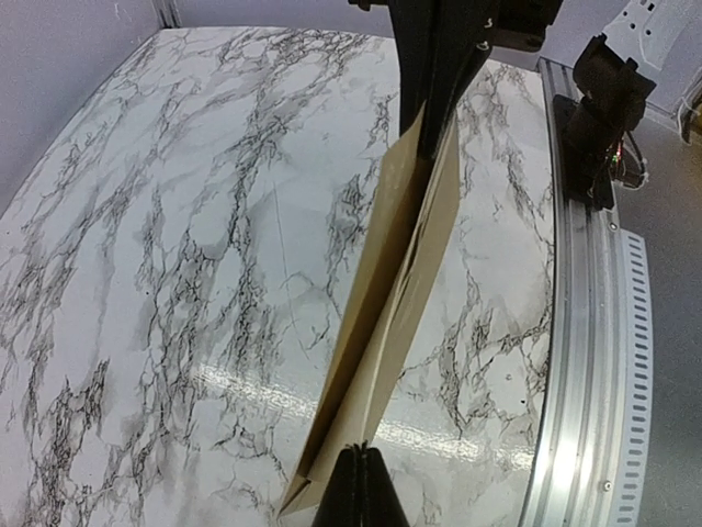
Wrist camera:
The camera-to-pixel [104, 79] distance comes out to 48.6 centimetres.
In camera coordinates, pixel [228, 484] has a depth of 24.5 centimetres.
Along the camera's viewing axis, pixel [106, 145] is 40.6 centimetres out.
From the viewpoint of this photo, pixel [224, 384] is 28.1 centimetres away.
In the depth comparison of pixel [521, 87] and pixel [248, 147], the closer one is pixel [248, 147].
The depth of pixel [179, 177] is 37.5 centimetres.
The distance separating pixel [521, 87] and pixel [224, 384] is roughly 52.6 centimetres.
